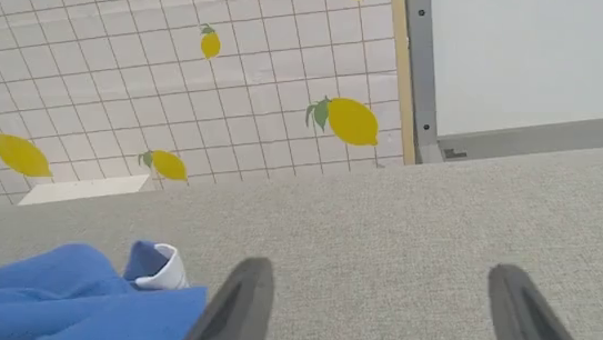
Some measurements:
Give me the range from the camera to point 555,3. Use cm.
about 95.5 centimeters
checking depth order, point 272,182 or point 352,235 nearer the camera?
point 352,235
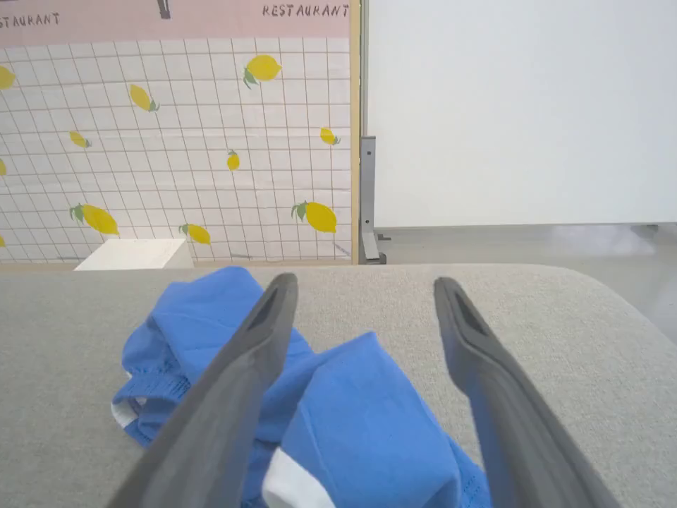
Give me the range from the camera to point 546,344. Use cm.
about 32.0 centimeters
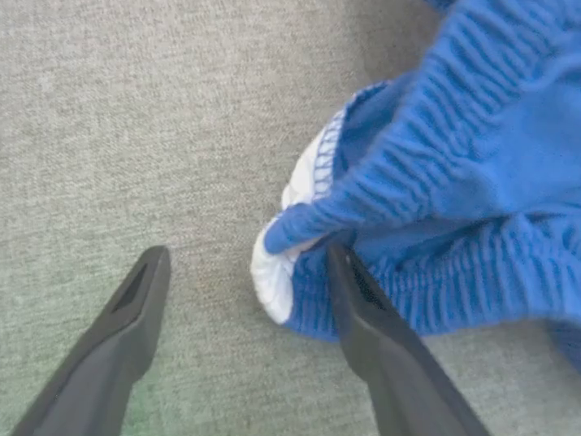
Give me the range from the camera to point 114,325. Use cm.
about 7.5 centimeters
